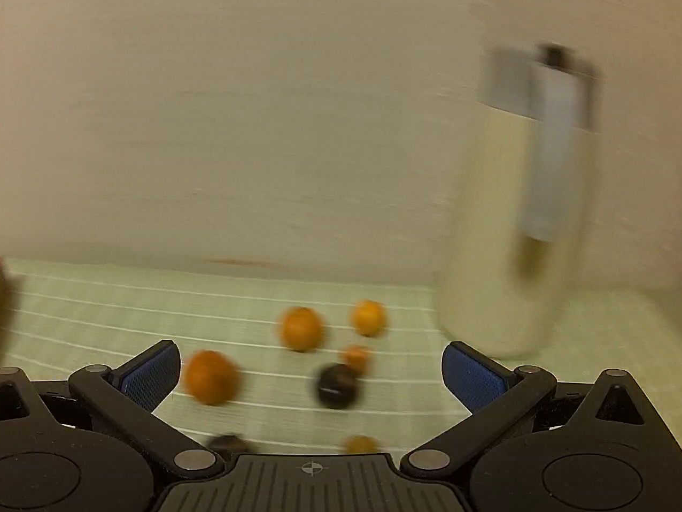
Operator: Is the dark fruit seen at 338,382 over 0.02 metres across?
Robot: Yes.
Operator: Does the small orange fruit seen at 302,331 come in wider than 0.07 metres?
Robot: No.
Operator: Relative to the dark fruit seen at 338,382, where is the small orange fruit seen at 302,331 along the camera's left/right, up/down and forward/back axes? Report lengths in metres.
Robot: 0.027 metres left, 0.030 metres up and 0.044 metres forward.
